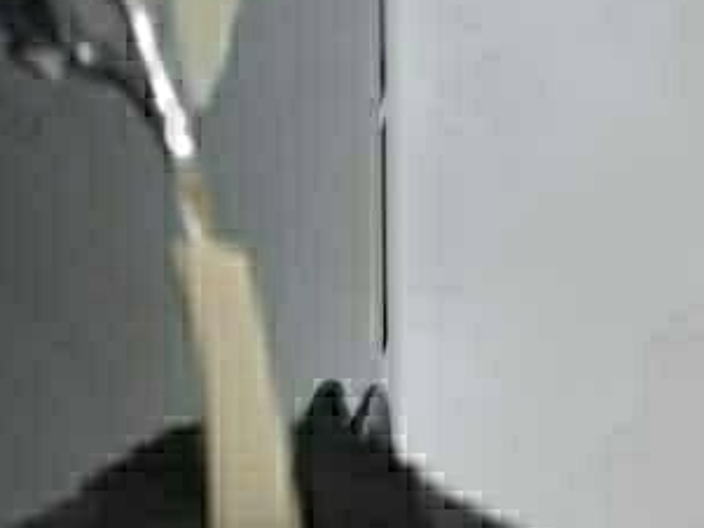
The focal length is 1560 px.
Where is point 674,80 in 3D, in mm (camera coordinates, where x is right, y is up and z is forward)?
(144, 82, 717)

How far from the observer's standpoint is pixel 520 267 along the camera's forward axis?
764 mm

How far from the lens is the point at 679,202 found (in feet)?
2.432

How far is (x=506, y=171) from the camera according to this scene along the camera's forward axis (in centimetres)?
74.3

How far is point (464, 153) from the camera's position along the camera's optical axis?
0.740 metres

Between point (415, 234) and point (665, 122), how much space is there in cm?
12.7

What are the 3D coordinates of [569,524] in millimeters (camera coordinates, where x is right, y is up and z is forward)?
(116, -139, 826)

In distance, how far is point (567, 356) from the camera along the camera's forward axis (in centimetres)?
78.3

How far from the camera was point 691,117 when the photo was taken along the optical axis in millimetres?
724

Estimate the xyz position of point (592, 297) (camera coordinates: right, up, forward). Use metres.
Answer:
(0.117, -0.017, 0.767)

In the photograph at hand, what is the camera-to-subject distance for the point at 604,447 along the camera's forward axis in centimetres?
80.3

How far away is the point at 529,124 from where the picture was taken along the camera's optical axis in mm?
732

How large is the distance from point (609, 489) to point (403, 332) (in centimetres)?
14.0

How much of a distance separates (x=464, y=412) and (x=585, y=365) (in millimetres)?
67

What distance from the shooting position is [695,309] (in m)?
0.765
